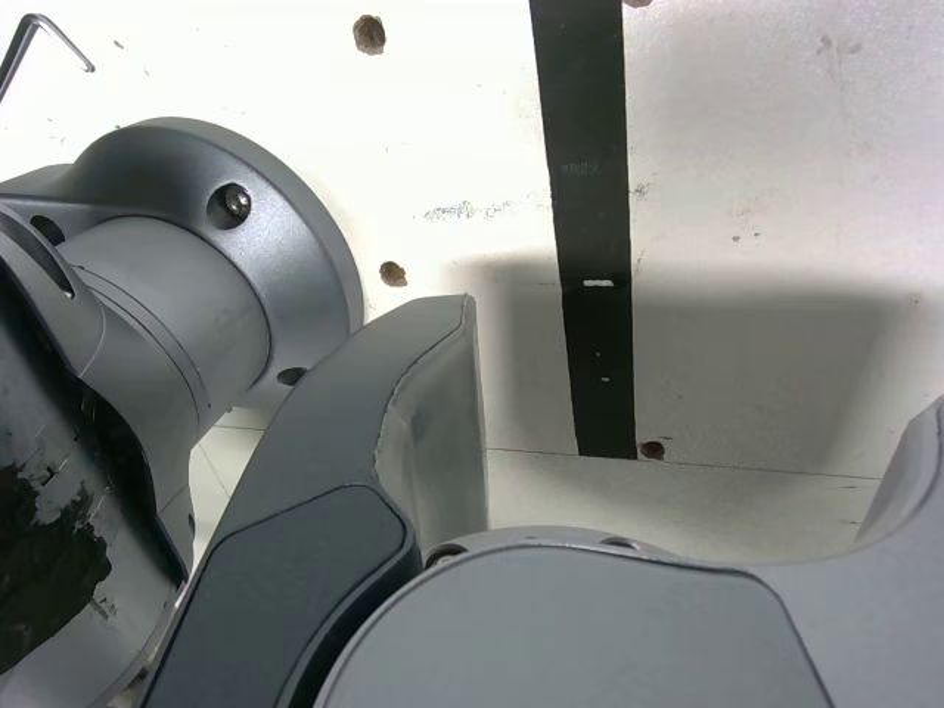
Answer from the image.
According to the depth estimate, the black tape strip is 5.1 inches from the camera.
